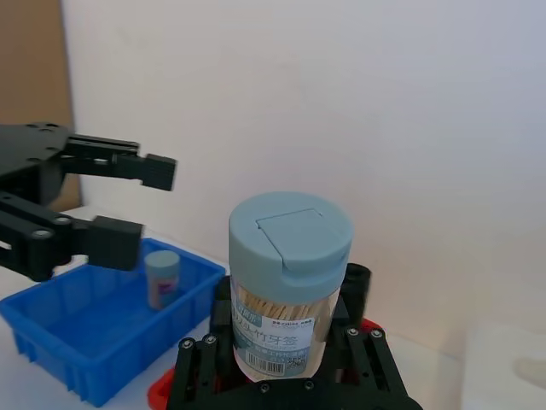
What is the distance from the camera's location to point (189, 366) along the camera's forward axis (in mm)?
127

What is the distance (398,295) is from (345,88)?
0.313 metres

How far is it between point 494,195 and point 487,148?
0.190ft

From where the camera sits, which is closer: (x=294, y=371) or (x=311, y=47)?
(x=294, y=371)

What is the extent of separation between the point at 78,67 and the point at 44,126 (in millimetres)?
684

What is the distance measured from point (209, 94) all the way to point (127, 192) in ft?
1.106

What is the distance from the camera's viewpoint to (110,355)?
34.6cm

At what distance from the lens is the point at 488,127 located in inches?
15.28

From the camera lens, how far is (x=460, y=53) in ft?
1.255

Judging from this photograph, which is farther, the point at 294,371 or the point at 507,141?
the point at 507,141

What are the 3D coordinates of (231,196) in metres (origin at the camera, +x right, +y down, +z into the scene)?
(-0.073, -0.017, 0.616)

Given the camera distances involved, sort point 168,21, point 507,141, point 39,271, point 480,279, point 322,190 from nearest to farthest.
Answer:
point 39,271
point 507,141
point 480,279
point 322,190
point 168,21

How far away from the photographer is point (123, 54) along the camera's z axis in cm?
65.3

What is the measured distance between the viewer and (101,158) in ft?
0.621

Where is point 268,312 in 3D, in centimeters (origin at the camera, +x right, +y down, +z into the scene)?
(-0.1, 3.5, 11.1)

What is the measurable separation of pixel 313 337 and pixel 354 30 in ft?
1.397

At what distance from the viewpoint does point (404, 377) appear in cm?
44.2

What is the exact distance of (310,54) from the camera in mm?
473

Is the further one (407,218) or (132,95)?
(132,95)

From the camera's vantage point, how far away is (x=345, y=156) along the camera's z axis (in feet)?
1.598

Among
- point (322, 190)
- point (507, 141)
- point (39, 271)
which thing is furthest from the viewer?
point (322, 190)

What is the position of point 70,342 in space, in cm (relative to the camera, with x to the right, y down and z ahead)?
(-26.7, 18.1, 44.1)

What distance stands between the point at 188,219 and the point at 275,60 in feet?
1.168
